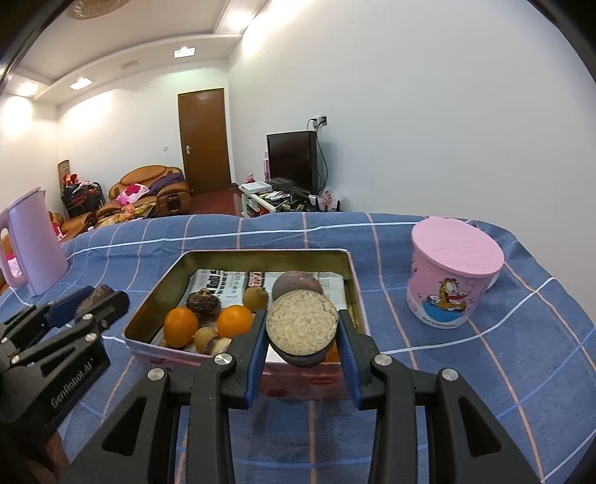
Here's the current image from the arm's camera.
Say the depth of the spot at (462, 362). Use mm.
=> Maybe 156 mm.
Of the blue checked cloth at (298, 231) and the spot at (140, 121), which one is farther from the camera?
=> The spot at (140, 121), by depth.
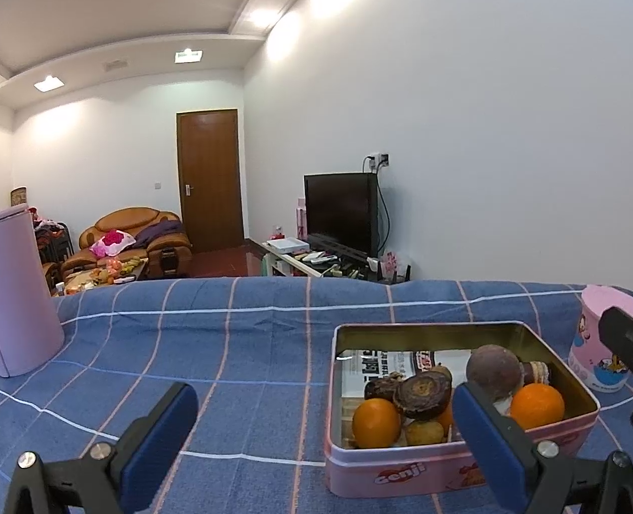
Say the depth of the pink tin at (433, 473). Use mm.
=> Maybe 135 mm.
Of the spot at (564, 144) and the spot at (223, 43), which one is farther from the camera?
=> The spot at (223, 43), by depth.
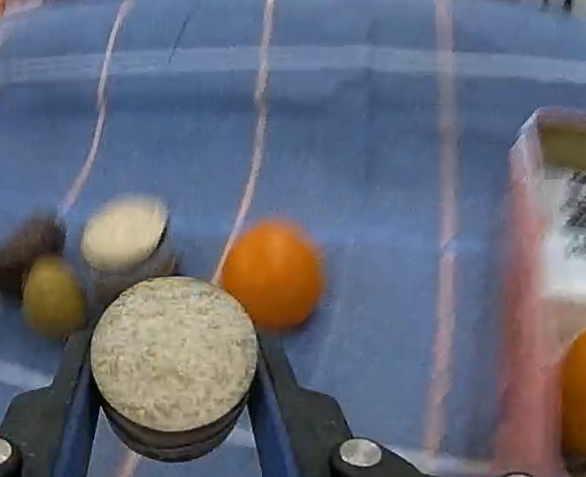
Say the depth of the spot at (95, 373). Use mm.
=> Maybe 98 mm.
Of the pink box at (530, 305) and the orange at (271, 274), which one is farther from the camera?
=> The orange, by depth.
